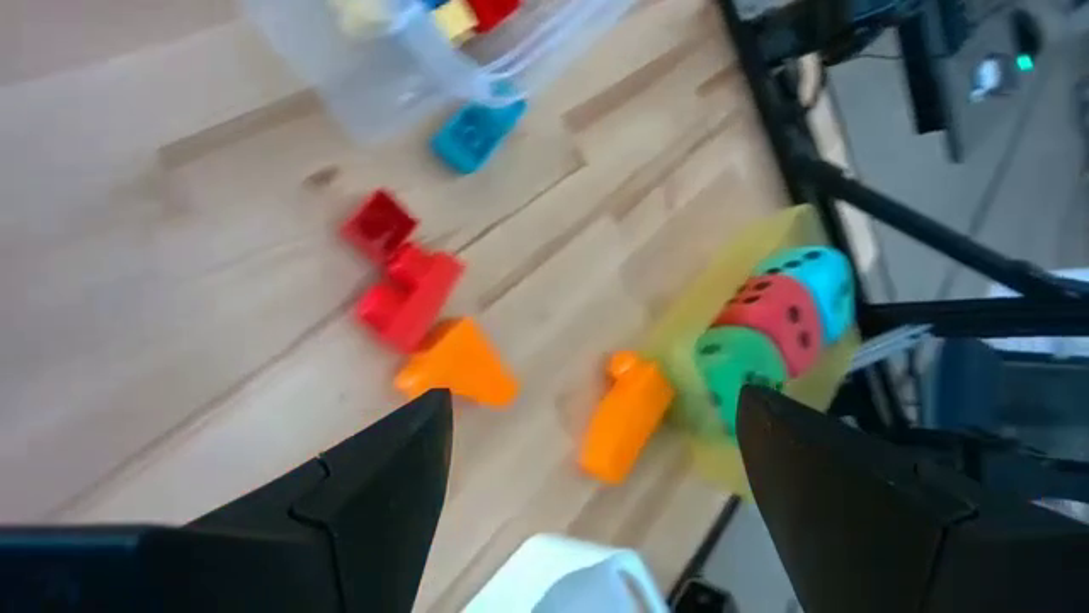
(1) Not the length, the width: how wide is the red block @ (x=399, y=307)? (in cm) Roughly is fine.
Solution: 4 cm
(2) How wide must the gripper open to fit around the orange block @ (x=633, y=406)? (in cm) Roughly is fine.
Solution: 5 cm
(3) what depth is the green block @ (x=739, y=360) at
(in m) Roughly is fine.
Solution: 0.45 m
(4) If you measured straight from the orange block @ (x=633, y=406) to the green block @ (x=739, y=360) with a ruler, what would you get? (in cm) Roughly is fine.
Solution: 10 cm
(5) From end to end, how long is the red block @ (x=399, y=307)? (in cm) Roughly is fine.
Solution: 6 cm
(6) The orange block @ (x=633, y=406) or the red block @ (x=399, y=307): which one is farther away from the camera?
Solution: the orange block
